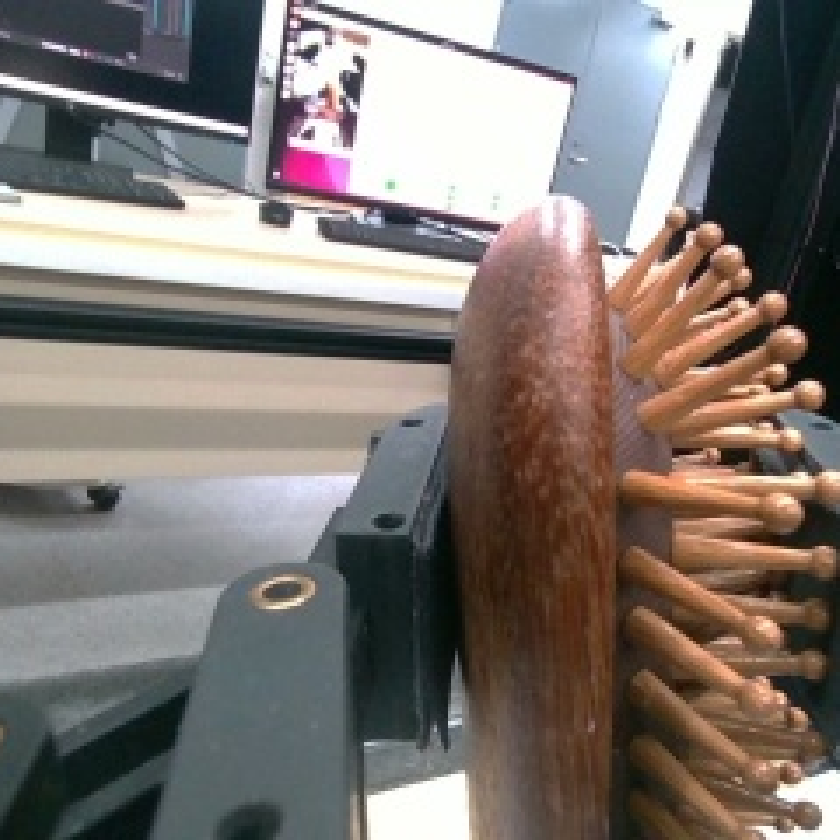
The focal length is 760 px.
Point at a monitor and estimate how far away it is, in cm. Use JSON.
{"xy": [421, 120], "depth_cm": 157.4}
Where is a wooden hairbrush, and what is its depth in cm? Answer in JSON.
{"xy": [586, 484], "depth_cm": 7.5}
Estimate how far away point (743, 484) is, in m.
0.090
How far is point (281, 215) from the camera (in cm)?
144.9
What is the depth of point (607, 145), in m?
5.009
